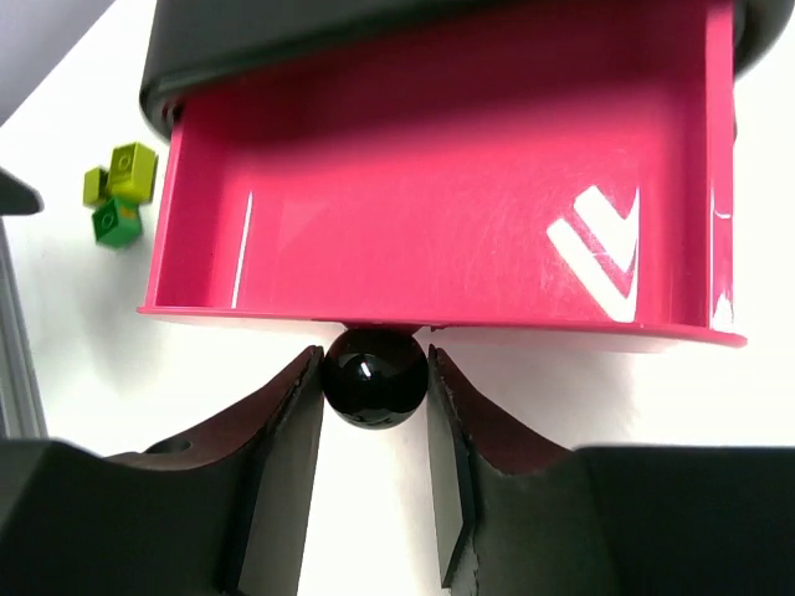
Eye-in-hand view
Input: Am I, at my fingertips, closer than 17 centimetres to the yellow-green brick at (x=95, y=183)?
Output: nope
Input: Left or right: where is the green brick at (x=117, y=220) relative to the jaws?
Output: left
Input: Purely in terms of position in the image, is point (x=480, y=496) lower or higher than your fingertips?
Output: lower
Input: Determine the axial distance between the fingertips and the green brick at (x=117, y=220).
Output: about 23.1 centimetres
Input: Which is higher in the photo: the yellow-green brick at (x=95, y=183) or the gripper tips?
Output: the yellow-green brick at (x=95, y=183)
